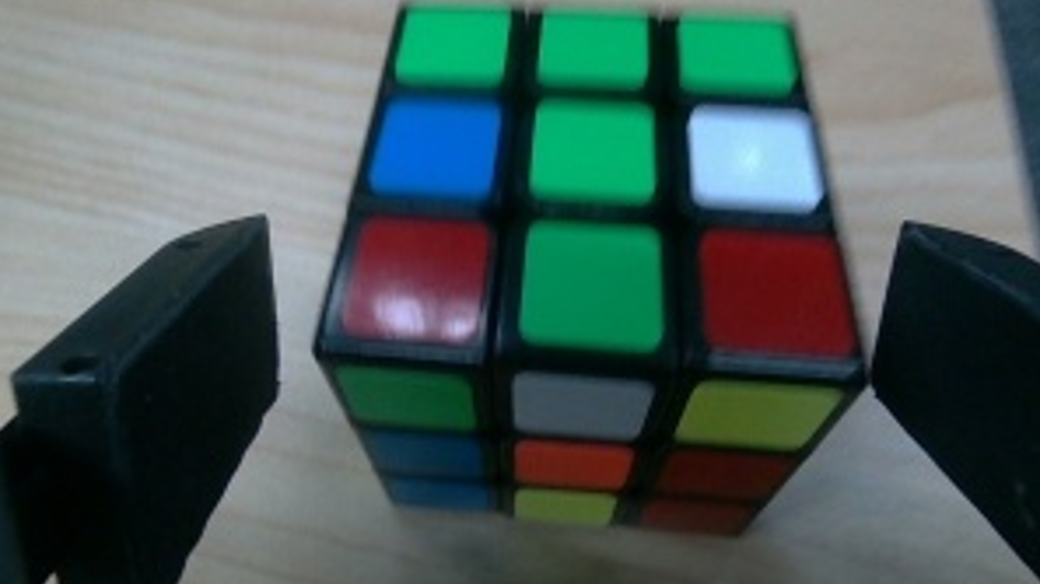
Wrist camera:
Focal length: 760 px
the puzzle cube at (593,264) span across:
55 millimetres
